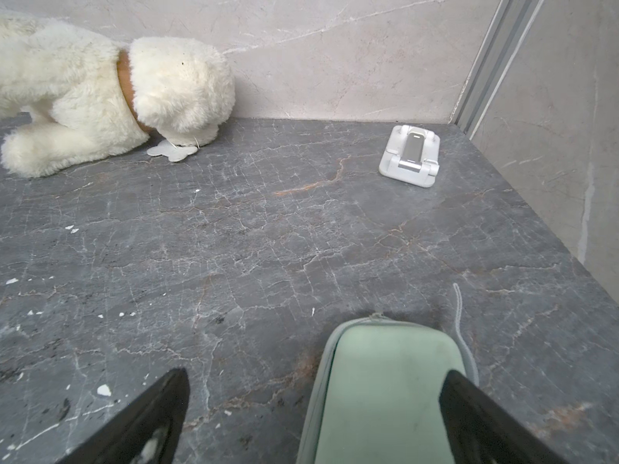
Query: What is the distance between the camera and the pale green pouch at [386, 382] (millimetres)? Format: JSON
Result: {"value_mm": 136}
Query: quick check: the white plush toy at [80, 101] or the spot at [312, 15] closer to cam? Format: JSON
Result: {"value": "white plush toy at [80, 101]"}
Query: depth from camera for the small white stand at [410, 155]
Use millimetres. Format: JSON
Result: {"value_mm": 318}
Query: Length of the straight line joining the pale green pouch at [386, 382] and the spot at [436, 280] (millimetres)? Format: JSON
Result: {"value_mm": 115}
